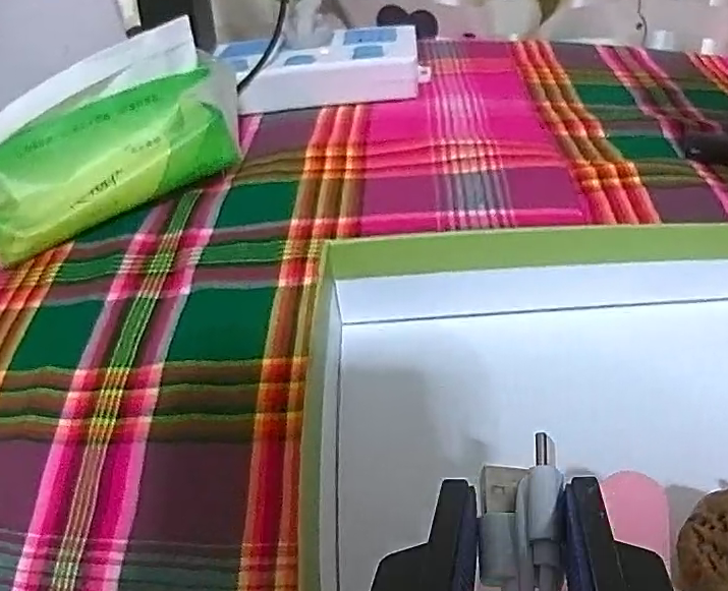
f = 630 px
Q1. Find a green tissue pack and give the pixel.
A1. 106,150

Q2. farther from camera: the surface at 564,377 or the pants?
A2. I can't find the pants in this picture.

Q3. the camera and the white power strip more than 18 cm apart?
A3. Yes.

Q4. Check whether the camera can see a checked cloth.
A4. Yes.

